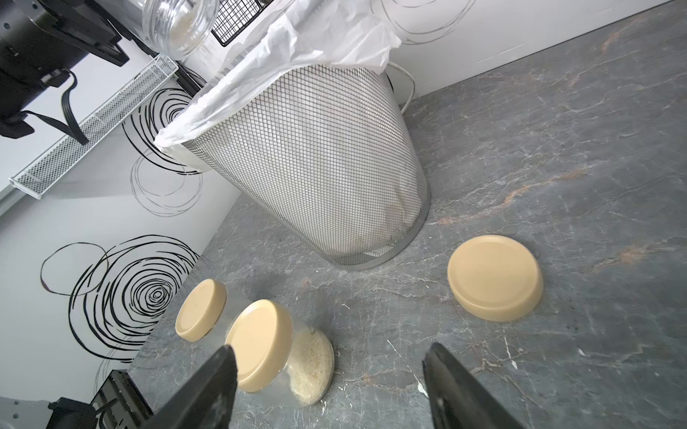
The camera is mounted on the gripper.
Query: Work out how far point (x=331, y=393) is from the camera's viewpoint. Roughly is fine. Don't use digits.
Result: thirty-one centimetres
Query: Is the distance from the camera to point (x=266, y=175) smaller than the distance from the camera to point (x=457, y=30)? Reply YES or NO.
Result: YES
Query: Compare point (x=263, y=167) with point (x=48, y=178): which one is closer to the camera?
Result: point (x=263, y=167)
Query: Point (x=602, y=149) or point (x=521, y=285): which one is farther away from the camera?
Result: point (x=602, y=149)
Query: How far do you reckon point (x=602, y=149) is from point (x=457, y=30)? Roughly is fine. Don't use digits.
Result: thirty-three centimetres
